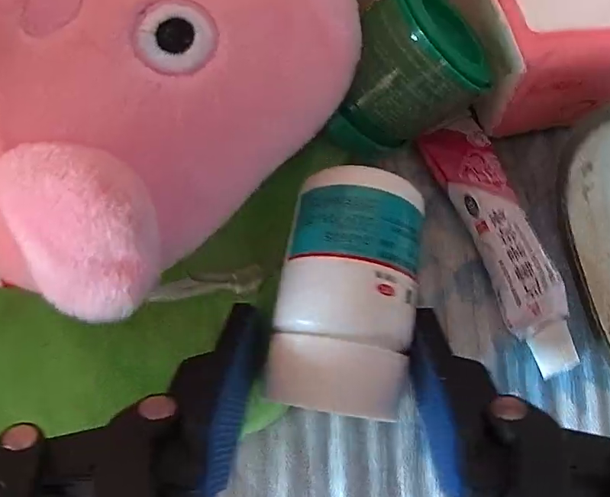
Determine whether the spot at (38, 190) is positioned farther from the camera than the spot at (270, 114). no
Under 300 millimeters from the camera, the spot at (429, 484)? yes
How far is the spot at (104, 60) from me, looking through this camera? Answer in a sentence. The spot at (104, 60) is at a depth of 73 millimeters.
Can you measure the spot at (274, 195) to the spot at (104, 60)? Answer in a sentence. The spot at (274, 195) and the spot at (104, 60) sit about 68 millimeters from each other.
